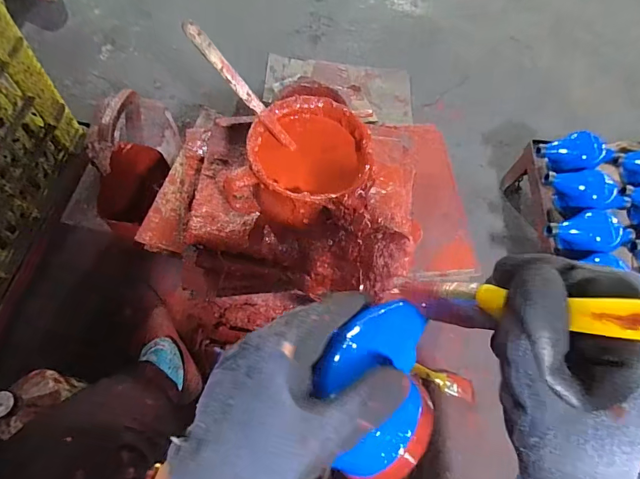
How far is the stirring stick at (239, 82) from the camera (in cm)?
42.9
